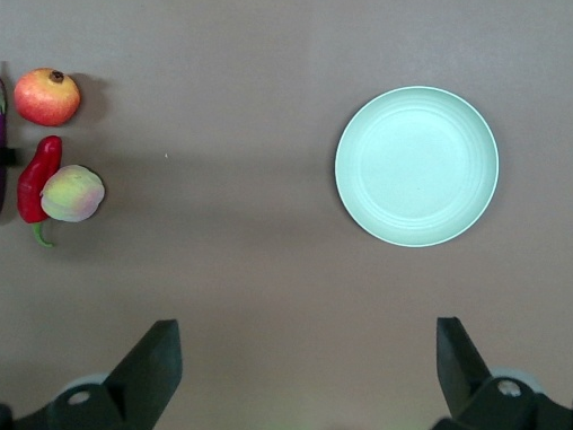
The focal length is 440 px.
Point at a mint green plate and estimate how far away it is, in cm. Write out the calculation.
Location: (416, 159)
Endpoints: (335, 167), (497, 167)
Span in pixels = 497 - 335 = 162 px
True span: about 22.6 cm
Distance from the camera = focal length * true span / span in pixels = 440 * 22.6 / 162 = 61.4 cm
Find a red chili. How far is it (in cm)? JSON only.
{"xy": [45, 163], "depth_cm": 63.3}
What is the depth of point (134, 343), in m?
0.702
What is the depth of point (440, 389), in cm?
67.7
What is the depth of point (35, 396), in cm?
72.9
